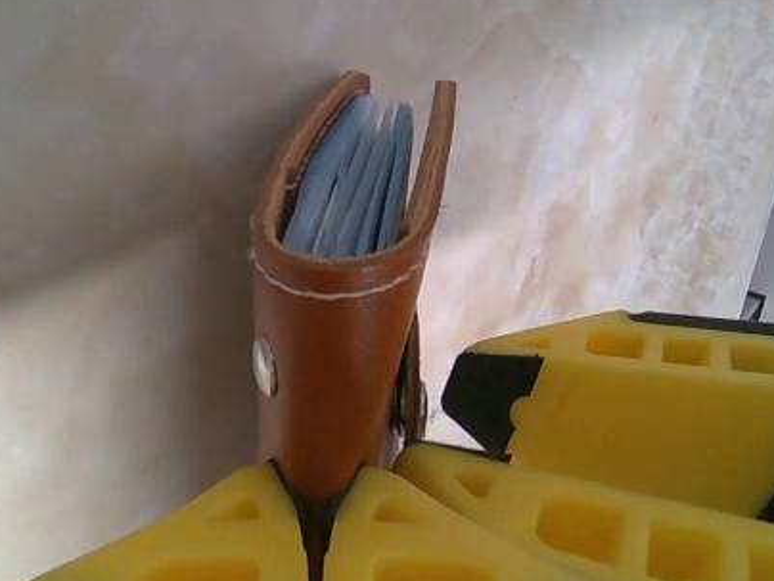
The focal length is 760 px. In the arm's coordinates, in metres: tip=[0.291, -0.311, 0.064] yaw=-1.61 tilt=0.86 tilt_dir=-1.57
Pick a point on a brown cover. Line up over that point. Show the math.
Brown cover: pixel (334, 319)
Going straight down, the gripper lands at: (94, 371)
Offset right in the image ~ 0.004 m
Offset up in the image ~ 0.025 m
Image right, in the arm's axes = (cos(yaw), sin(yaw)) = (cos(-1.61), sin(-1.61)) = (-0.039, -0.999)
Image up, in the arm's axes = (-sin(yaw), cos(yaw)) = (0.999, -0.039)
Move = offset right * image right + offset up * image up = 0.004 * (-0.039, -0.999) + 0.025 * (0.999, -0.039) = (0.025, -0.005) m
New position = tip + move = (0.291, -0.311) + (0.025, -0.005) = (0.316, -0.316) m
Length of the move = sqrt(0.025**2 + (-0.005)**2) = 0.025 m
Lined up before moving (within 0.02 m)? 0.025 >= 0.02, so no
